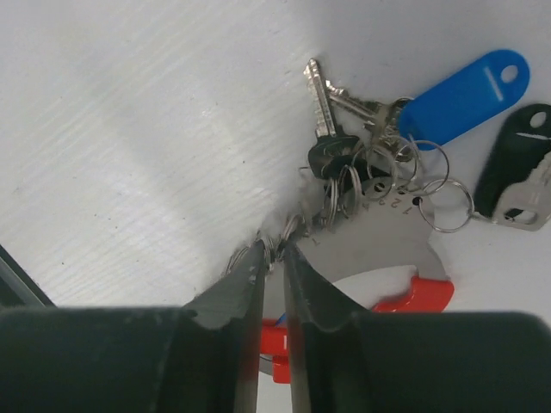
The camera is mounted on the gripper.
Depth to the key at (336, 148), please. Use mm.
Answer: 145 mm.
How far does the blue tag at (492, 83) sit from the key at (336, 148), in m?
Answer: 0.063 m.
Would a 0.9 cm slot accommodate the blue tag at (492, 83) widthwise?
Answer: No.
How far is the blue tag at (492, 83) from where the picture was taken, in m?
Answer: 0.125 m.
